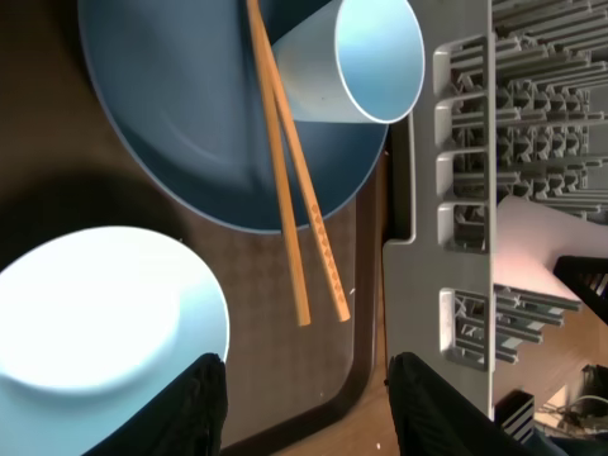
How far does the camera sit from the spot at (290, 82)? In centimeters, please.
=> 24.5 cm
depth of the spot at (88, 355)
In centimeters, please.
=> 22.4 cm
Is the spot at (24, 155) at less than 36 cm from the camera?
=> yes
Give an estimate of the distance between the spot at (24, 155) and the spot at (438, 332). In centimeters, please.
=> 31.5 cm
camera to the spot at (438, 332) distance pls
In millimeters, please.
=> 346 mm
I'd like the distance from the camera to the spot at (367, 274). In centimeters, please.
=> 34.9 cm
